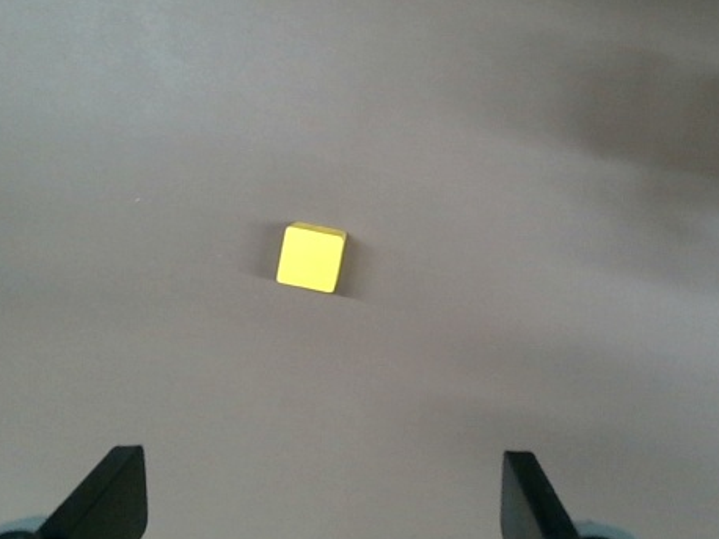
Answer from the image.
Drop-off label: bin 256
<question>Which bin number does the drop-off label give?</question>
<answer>The drop-off label gives bin 256.</answer>
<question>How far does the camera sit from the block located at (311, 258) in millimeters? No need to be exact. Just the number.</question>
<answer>519</answer>
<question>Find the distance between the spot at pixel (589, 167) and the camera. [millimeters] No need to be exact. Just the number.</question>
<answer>548</answer>
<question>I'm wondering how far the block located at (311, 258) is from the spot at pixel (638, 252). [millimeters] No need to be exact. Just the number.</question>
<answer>302</answer>
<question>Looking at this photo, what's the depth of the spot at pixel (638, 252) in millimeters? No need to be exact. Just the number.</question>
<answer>558</answer>
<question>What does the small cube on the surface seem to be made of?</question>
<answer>Painted wood or plastic</answer>
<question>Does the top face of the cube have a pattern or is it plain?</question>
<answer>The top face of the cube is plain, with no visible pattern or markings.</answer>
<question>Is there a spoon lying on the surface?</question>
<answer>No, there isn't.</answer>
